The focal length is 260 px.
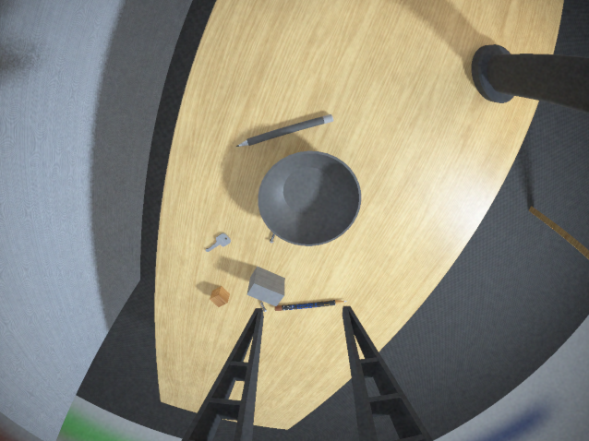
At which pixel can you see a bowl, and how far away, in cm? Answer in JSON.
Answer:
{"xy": [309, 198], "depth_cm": 36.4}

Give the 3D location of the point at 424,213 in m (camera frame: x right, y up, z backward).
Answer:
(0.204, 0.011, -0.380)

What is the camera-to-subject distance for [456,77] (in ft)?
0.923

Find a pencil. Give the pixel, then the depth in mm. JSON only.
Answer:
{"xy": [307, 305], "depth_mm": 455}

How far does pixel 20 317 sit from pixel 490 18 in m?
1.069

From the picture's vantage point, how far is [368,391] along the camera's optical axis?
1.831m

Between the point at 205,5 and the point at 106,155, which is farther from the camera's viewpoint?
the point at 205,5

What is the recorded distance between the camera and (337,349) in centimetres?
53.8

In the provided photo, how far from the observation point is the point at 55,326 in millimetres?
492

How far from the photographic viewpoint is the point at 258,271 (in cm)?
41.2

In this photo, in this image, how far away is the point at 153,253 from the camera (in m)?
1.140

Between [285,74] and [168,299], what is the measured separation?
448 mm

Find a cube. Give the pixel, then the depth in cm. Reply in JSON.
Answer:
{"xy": [220, 296], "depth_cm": 42.5}

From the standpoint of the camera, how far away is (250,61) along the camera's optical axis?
28.0cm

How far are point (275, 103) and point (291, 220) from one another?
0.522 feet

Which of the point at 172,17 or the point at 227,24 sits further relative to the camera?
the point at 172,17

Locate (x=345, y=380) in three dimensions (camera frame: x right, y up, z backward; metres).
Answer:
(0.139, -0.436, -0.615)

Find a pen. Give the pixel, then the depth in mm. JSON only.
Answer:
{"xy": [287, 130], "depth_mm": 314}

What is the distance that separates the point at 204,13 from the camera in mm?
679

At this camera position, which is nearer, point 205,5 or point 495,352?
point 205,5

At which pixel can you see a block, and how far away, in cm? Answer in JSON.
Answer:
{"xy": [266, 286], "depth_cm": 39.3}

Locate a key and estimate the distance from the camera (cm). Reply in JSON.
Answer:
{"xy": [220, 241], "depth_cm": 39.6}

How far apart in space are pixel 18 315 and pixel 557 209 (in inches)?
93.71
